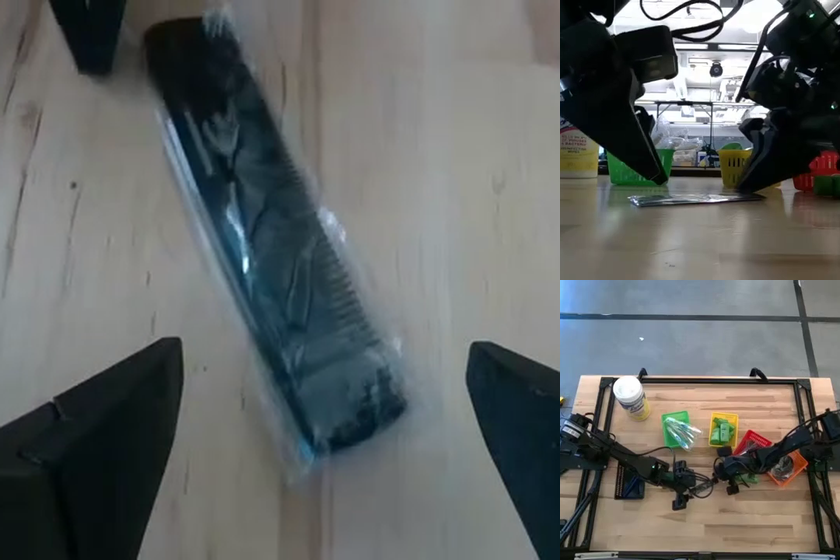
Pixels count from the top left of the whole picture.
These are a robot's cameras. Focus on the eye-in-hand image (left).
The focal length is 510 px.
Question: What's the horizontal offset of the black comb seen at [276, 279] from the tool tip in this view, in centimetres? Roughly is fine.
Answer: The lateral move that lines the hand up with the black comb seen at [276, 279] is 1 cm left.

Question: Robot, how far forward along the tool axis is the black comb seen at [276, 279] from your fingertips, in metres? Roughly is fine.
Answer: Moving straight along its axis, the tool tip reaches the level of the black comb seen at [276, 279] after 0.02 m.

